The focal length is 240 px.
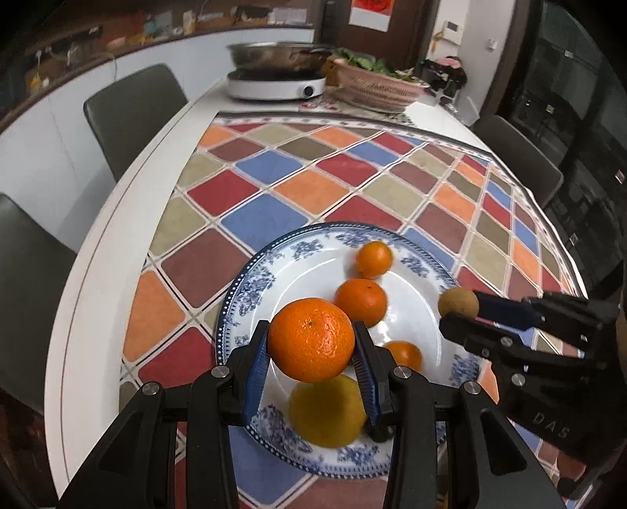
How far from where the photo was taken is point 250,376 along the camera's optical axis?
7.6cm

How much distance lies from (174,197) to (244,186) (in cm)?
8.8

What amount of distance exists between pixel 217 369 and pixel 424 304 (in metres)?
0.183

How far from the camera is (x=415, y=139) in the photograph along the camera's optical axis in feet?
1.366

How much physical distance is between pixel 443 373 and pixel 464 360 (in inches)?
0.92

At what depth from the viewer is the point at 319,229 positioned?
0.730 ft

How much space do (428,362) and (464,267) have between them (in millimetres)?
128

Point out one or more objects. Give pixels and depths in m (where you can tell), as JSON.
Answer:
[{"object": "blue-and-white plate", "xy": [250, 290], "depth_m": 0.183}, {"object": "chequered tablecloth", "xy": [313, 188], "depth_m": 0.279}, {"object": "steel pan", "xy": [278, 58]}]

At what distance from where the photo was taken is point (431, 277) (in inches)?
8.18

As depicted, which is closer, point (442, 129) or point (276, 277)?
point (276, 277)

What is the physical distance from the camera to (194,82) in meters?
1.104

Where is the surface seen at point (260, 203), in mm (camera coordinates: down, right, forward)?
(-69, -55, 255)

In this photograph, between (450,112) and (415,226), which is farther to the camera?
(450,112)

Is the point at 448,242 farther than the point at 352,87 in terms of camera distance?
No

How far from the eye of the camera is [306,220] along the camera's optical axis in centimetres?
24.7

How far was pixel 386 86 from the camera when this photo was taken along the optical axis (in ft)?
1.304

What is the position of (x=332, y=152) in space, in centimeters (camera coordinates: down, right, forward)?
(-17.1, 3.2, 33.4)

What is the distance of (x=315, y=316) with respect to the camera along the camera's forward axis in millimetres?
98
